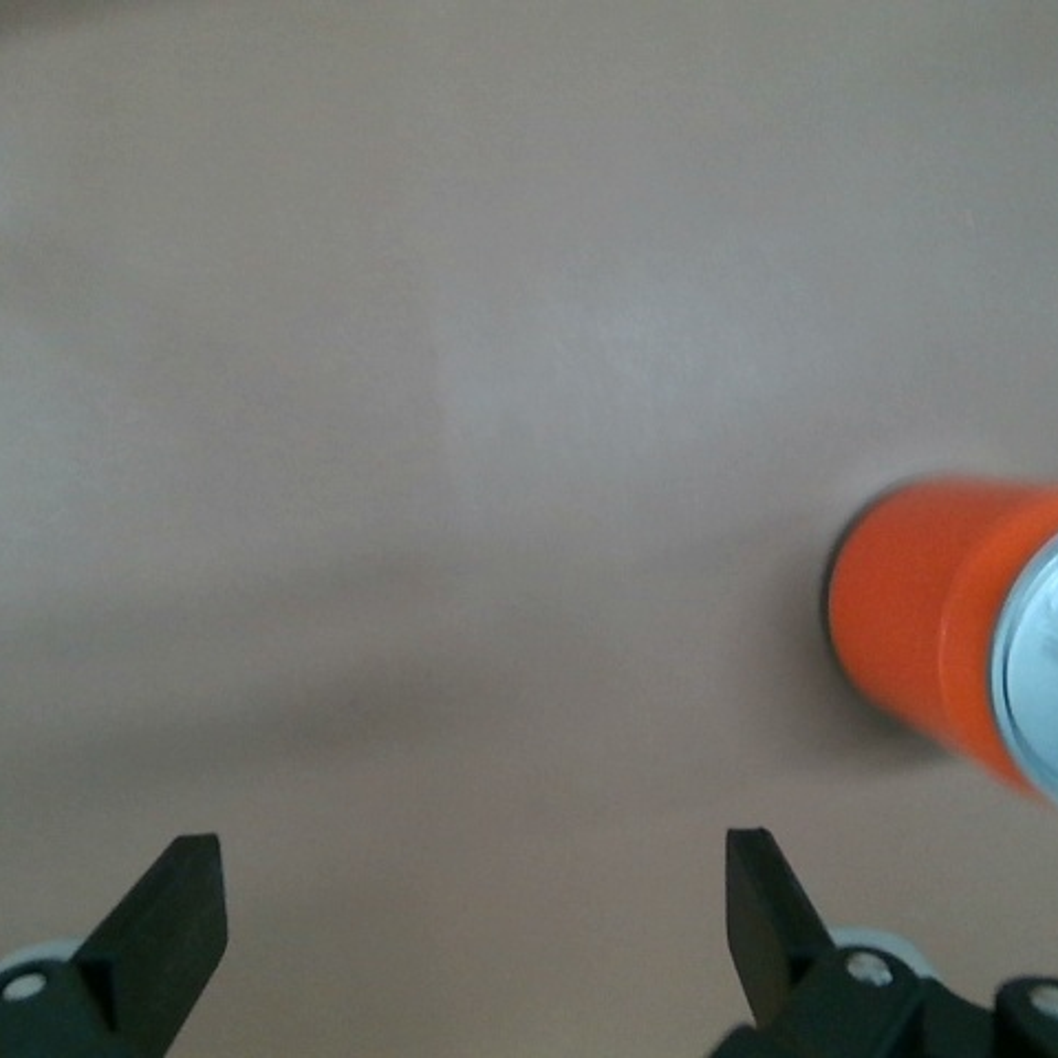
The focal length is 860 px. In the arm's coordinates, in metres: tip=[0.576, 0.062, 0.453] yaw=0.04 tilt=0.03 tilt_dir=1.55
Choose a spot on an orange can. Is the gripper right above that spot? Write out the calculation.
Orange can: pixel (1043, 627)
Spot straight below the gripper: (510, 563)
Gap right in the image ≈ 0.270 m
Gap up in the image ≈ -0.012 m
Image right, in the arm's axes = (cos(yaw), sin(yaw)) = (cos(0.04), sin(0.04)) = (0.999, 0.040)
Image up, in the arm's axes = (-sin(yaw), cos(yaw)) = (-0.040, 0.999)
Move = gap right · image right + gap up · image up = 0.270 · (0.999, 0.040) + (-0.012) · (-0.040, 0.999) = (0.270, -0.001) m
Goal = tip + move = (0.576, 0.062) + (0.270, -0.001) = (0.846, 0.061) m
Length of the move = √(0.270² + (-0.001)²) = 0.270 m
Lined up (within 0.02 m)? 0.270 ≥ 0.02, so no
